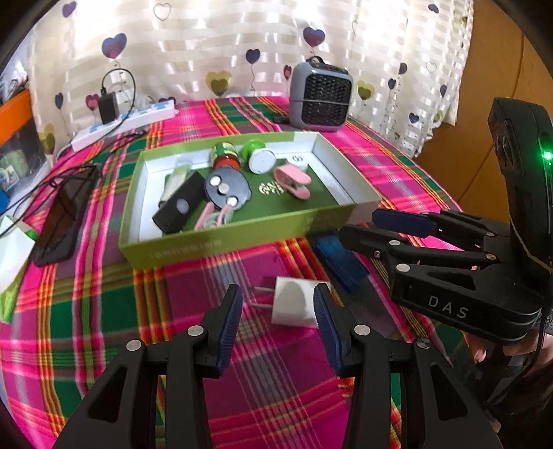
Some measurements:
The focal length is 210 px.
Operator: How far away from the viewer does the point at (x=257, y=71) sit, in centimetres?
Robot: 43.5 centimetres or so.
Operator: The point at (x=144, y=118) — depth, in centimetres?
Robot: It's 32.8 centimetres away.
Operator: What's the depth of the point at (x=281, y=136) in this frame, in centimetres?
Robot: Close to 26.0 centimetres.
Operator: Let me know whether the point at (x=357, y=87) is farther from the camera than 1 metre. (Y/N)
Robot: N
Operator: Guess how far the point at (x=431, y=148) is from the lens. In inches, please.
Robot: It's roughly 29.7 inches from the lens.
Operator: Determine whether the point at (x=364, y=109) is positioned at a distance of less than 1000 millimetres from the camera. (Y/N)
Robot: Y
